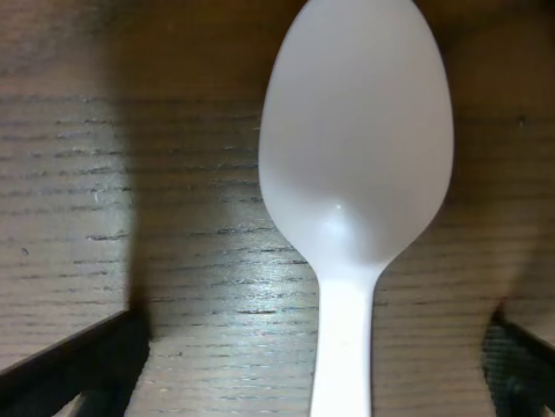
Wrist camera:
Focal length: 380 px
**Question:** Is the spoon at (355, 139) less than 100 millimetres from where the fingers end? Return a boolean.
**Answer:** True

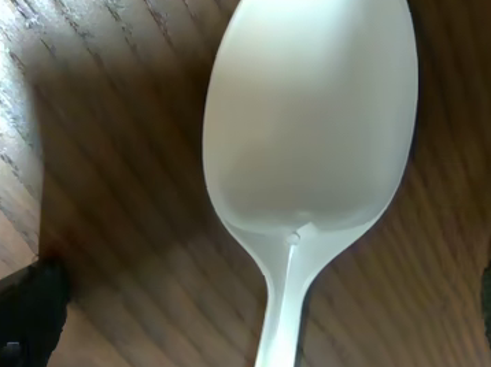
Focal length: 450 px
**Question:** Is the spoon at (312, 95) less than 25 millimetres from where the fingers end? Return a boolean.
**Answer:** False

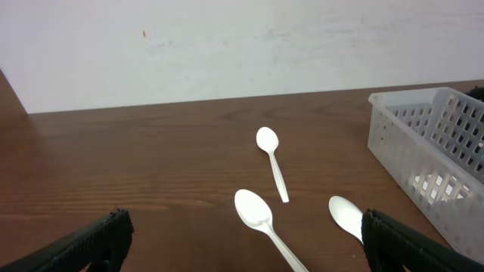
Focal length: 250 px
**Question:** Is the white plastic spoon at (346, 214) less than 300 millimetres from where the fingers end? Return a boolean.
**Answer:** True

